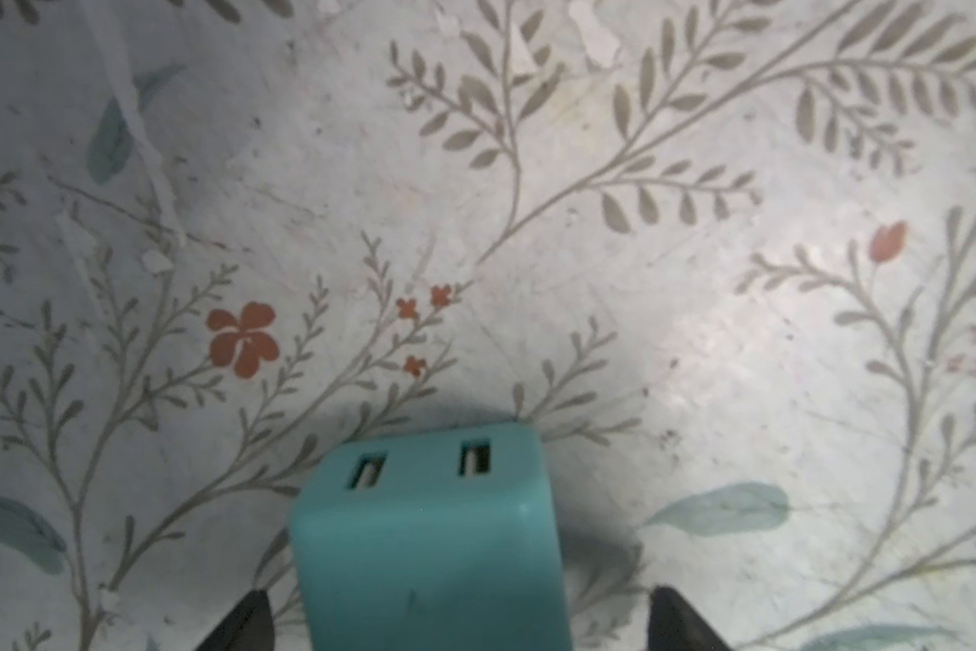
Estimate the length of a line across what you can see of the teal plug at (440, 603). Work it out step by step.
Actual span ≈ 3.9 cm
Edge pixels: (308, 621), (563, 587)
Span in the image = √((563 - 308)² + (621 - 587)²) = 257 px
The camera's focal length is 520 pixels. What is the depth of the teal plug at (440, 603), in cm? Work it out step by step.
Distance from the camera = focal length × actual span / span in the image = 520 × 3.9 / 257 = 7.9 cm
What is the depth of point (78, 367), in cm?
9.9
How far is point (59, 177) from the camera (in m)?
0.091
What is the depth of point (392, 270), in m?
0.091
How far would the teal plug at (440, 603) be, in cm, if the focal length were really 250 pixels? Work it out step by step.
Distance from the camera = focal length × actual span / span in the image = 250 × 3.9 / 257 = 3.8 cm
